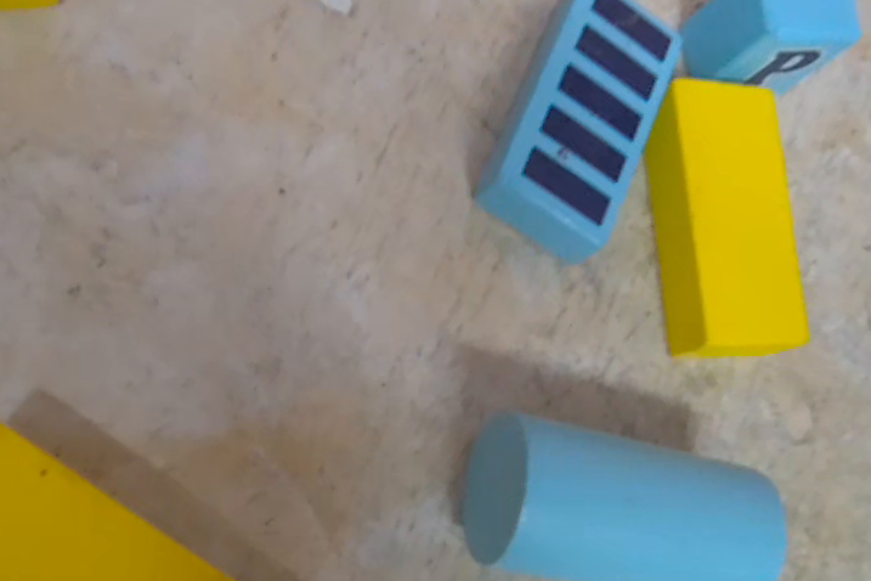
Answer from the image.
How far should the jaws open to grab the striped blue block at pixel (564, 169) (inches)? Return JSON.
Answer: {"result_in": 1.2}
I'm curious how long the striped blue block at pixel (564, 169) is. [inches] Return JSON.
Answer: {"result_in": 2.3}
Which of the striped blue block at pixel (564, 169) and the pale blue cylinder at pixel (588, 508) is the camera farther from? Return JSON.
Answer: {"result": "striped blue block"}
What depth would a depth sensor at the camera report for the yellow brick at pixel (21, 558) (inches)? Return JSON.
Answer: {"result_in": 5.2}
